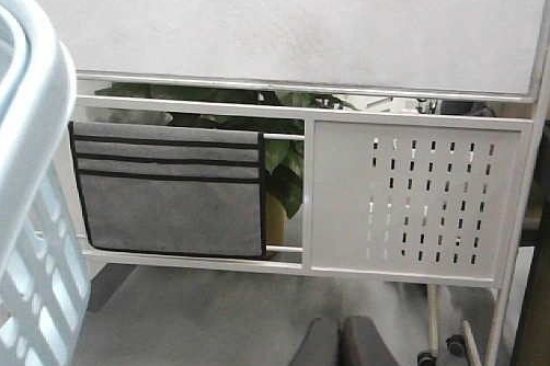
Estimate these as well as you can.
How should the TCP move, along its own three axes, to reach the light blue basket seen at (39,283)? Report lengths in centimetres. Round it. 12 left / 3 down / 9 forward
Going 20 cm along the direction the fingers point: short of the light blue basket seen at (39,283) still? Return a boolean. false
